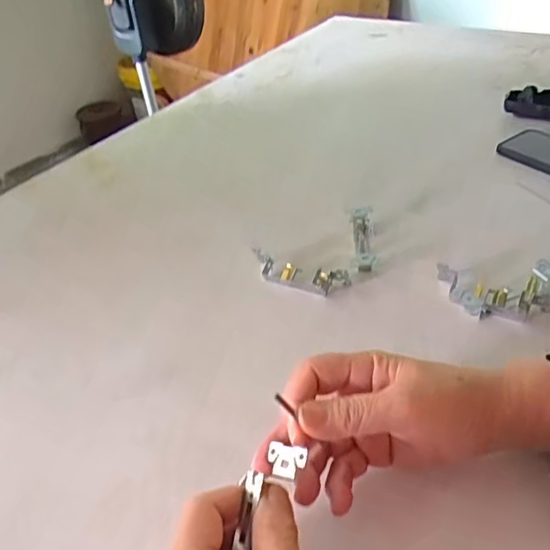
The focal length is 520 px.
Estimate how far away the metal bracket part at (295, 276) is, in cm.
52.5
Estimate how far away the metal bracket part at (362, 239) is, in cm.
55.7
